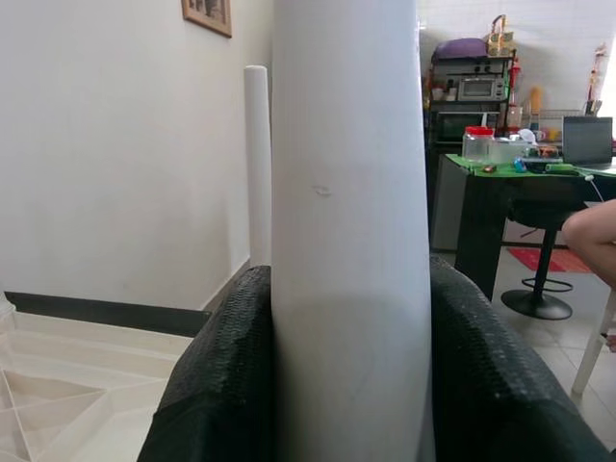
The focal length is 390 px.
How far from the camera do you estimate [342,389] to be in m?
0.064

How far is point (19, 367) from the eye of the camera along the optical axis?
523mm

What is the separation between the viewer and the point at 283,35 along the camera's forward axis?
0.072 metres

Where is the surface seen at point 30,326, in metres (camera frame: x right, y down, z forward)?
(-0.437, 0.155, 0.603)

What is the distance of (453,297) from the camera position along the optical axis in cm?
6.9

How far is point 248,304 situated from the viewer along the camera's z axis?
7.2cm

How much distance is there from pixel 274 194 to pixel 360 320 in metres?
0.028

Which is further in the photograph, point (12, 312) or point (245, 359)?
point (12, 312)

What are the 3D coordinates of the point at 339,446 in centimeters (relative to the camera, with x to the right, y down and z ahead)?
(0.4, 3.6, 6.4)

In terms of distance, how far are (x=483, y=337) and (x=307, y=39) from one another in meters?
0.058

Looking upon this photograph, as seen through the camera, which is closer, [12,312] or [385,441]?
[385,441]

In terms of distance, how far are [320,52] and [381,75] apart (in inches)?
0.44

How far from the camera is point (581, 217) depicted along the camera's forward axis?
118.9cm

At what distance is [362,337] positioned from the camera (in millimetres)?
64

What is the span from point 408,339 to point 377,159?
31 millimetres

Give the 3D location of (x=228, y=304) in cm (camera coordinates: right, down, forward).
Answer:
(-1.5, 1.4, 7.2)

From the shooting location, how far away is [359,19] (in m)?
0.068

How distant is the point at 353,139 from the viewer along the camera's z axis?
0.066 meters

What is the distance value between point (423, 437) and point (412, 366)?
0.013 metres

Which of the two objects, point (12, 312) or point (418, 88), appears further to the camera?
point (12, 312)
